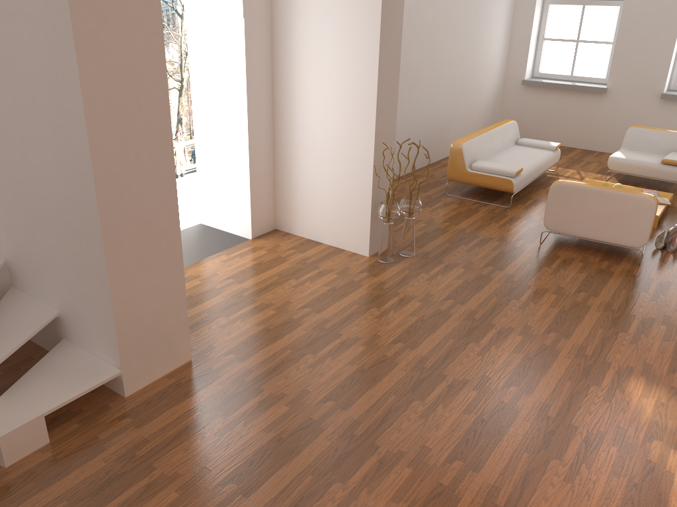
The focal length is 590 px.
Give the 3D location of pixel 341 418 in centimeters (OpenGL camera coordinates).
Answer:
(2, -92, -327)

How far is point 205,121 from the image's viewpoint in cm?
554

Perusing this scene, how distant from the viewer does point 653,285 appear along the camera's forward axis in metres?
4.96

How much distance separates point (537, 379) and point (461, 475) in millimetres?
1040

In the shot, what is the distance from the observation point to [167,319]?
3509 mm

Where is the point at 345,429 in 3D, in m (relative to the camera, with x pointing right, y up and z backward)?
(0.04, -0.96, -3.19)

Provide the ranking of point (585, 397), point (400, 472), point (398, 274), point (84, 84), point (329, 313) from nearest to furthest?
point (84, 84) < point (400, 472) < point (585, 397) < point (329, 313) < point (398, 274)

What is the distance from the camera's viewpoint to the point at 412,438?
10.3 feet

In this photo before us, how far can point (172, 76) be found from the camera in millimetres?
7011

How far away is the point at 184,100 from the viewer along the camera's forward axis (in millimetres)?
7252

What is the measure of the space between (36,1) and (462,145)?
5.02 m

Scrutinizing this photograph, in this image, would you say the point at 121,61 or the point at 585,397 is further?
the point at 585,397

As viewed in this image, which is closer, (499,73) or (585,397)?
(585,397)

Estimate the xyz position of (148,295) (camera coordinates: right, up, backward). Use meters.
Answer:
(-1.08, -0.24, -3.34)

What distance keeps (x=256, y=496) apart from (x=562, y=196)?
4009 mm

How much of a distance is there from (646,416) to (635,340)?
2.94 feet

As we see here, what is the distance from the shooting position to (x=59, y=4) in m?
2.59

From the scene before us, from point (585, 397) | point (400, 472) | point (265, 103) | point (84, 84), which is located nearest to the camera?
point (84, 84)

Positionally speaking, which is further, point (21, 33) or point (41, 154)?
point (41, 154)

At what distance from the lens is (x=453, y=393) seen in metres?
3.52

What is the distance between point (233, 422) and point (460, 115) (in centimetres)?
690

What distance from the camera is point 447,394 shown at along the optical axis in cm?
350

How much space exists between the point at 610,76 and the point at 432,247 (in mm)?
5516
